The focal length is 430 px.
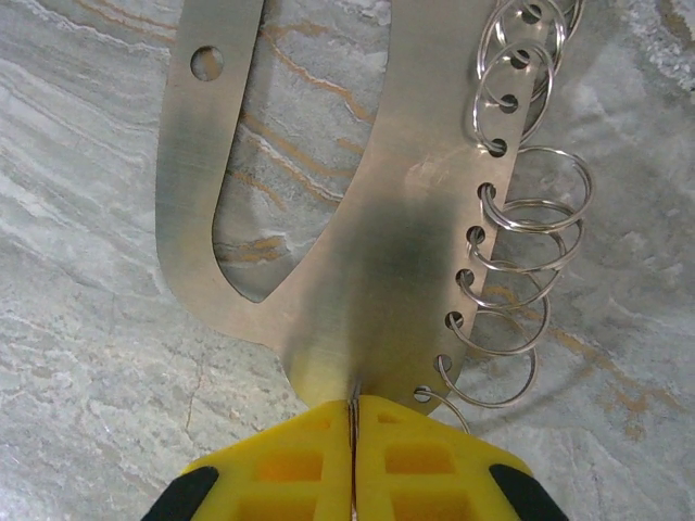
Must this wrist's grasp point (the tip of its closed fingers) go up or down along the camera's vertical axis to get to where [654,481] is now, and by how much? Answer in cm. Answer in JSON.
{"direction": "down", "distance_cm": 1.9}

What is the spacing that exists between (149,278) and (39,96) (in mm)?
53

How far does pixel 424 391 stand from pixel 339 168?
0.188 ft

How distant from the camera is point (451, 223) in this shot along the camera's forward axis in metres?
0.098

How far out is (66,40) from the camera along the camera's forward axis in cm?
10.3

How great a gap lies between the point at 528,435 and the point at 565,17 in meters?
0.099

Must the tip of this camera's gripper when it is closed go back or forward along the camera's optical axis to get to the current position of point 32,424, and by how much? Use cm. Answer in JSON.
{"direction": "forward", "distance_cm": 1.8}

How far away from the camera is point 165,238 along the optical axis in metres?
0.105

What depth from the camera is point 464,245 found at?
0.099m

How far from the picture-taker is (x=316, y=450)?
7.1cm

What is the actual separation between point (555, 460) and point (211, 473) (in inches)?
3.34

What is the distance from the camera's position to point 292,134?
0.101 m

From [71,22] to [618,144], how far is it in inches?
5.27

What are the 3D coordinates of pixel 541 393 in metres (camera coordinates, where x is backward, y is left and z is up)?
(-0.103, -0.047, -0.032)

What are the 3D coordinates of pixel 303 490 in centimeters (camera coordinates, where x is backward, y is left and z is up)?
(-5.9, 0.6, -3.2)

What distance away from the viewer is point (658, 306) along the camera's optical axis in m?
0.100

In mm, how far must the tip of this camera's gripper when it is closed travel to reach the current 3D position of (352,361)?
15

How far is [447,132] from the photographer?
9.7 cm

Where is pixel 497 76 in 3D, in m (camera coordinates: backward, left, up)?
(-0.096, -0.034, 0.042)

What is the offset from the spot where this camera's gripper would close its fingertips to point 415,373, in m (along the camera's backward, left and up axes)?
(-0.009, -0.015, 0.008)

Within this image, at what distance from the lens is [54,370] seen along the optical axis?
11.0 centimetres
